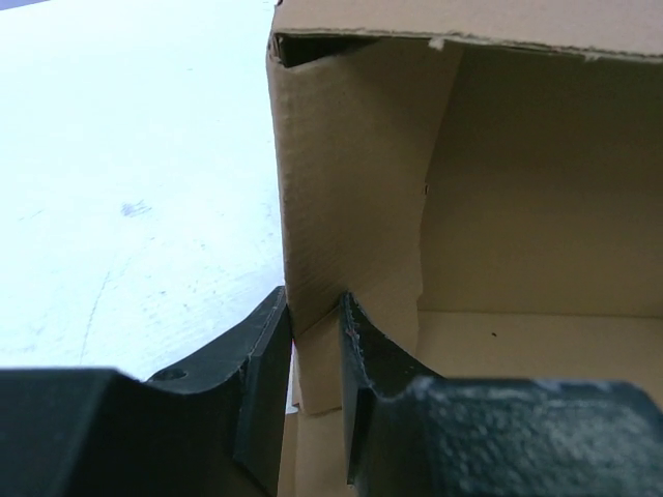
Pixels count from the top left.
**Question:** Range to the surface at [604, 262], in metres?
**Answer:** 0.203m.

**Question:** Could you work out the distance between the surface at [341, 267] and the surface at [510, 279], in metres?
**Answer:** 0.123m.

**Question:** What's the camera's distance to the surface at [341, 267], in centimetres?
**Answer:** 13.3cm.

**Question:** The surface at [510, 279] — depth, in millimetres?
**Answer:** 215mm.

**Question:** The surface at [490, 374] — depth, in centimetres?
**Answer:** 22.4cm.

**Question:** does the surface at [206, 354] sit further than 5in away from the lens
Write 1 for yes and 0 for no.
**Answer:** 0

